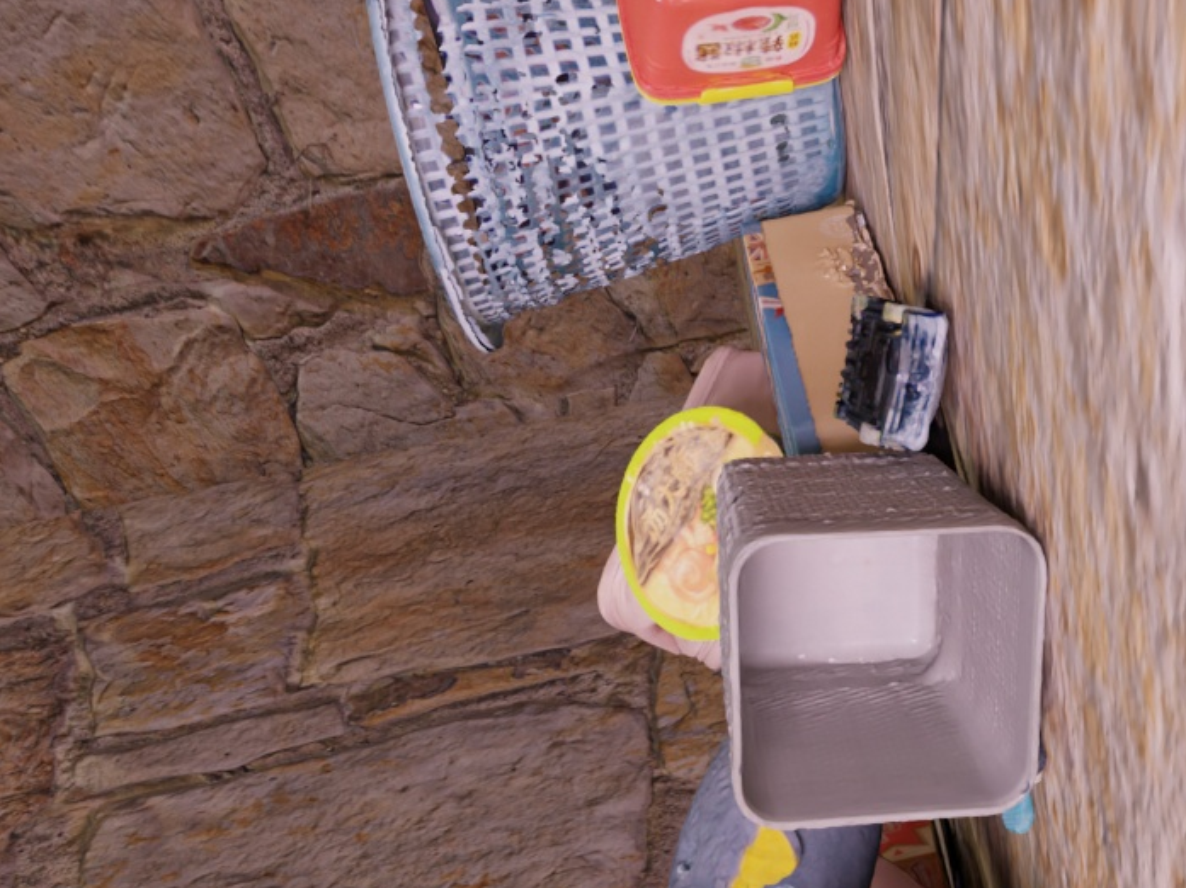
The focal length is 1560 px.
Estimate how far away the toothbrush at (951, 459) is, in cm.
55.3
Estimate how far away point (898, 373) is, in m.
0.528
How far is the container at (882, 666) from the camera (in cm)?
49.5
